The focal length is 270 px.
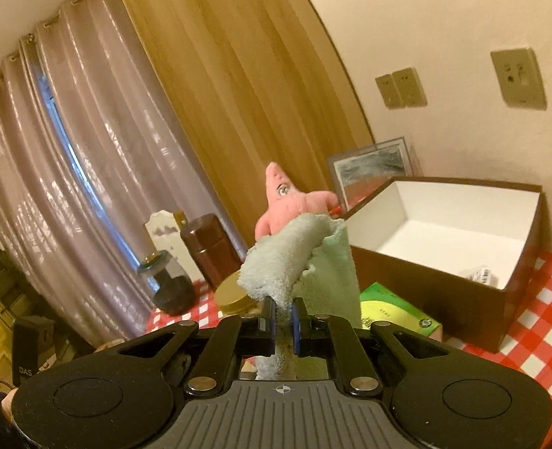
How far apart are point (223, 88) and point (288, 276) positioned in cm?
69.9

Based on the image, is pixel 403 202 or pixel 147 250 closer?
pixel 403 202

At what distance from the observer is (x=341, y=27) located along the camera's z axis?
61.0cm

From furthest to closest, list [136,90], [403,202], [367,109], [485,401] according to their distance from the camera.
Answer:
[136,90], [367,109], [403,202], [485,401]

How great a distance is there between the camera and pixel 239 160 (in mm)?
760

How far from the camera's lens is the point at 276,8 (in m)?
0.633

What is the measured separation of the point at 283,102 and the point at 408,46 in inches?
15.25

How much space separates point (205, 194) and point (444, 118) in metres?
1.360

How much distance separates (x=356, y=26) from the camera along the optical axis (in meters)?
0.547

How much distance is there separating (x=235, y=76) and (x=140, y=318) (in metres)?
1.766

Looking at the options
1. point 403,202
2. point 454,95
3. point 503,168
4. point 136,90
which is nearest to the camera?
point 503,168

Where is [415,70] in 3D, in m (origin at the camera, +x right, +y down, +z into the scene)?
(0.290, -0.328, 0.463)

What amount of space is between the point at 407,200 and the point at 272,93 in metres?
0.461

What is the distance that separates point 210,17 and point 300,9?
0.267 m

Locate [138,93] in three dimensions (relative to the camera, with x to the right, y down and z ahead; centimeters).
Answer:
(-81.4, -77.8, 135.4)

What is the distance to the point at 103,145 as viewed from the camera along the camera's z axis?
1399 mm

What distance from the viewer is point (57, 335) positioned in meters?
1.608

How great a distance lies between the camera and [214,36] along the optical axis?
63.3cm

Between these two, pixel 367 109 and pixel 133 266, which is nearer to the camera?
pixel 367 109

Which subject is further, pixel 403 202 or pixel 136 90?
pixel 136 90

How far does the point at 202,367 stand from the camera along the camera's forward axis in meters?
0.061

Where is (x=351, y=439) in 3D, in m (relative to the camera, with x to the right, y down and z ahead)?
(0.013, 0.038, 0.036)

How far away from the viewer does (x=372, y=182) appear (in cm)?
68.3
